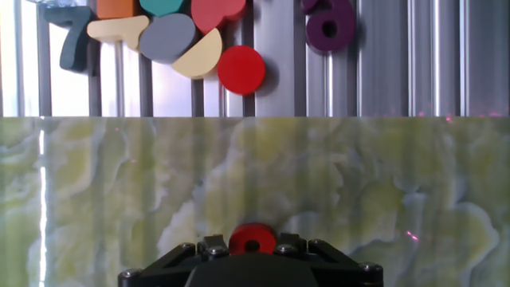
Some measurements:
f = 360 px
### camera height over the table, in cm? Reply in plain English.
The camera is 26.7 cm above the table.

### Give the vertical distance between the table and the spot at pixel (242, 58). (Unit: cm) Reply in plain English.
Measured up from the table, the spot at pixel (242, 58) is at 1.7 cm.

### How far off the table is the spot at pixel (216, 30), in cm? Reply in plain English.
The spot at pixel (216, 30) is 1.6 cm above the table.

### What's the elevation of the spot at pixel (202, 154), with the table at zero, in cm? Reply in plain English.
Measured up from the table, the spot at pixel (202, 154) is at 0.0 cm.

